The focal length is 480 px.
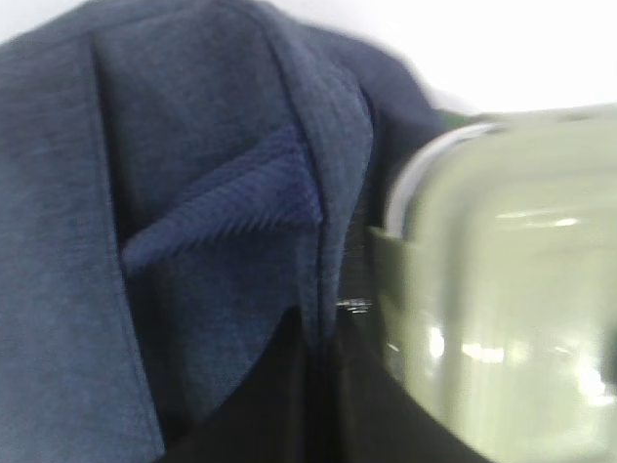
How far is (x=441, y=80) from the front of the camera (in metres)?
0.388

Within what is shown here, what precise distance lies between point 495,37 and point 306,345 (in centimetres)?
40.3

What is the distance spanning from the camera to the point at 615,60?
1.606 ft

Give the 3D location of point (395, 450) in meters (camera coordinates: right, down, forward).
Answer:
(0.012, 0.029, 0.065)

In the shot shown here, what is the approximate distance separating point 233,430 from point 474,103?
1.290 ft

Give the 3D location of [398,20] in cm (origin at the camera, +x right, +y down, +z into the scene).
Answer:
(6.9, -16.2, 36.6)

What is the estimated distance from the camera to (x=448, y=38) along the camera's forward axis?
0.390 meters

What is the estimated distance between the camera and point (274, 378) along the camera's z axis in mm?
86

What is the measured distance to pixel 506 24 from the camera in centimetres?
42.1

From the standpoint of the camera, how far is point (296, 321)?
109mm

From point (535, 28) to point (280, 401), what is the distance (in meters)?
0.467

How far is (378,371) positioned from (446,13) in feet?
1.229

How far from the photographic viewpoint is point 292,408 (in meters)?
0.077

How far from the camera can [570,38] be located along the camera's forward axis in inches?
18.03

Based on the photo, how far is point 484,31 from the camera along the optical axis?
40.9 centimetres

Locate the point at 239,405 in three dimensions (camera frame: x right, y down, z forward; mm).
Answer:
(-11, 28, 78)
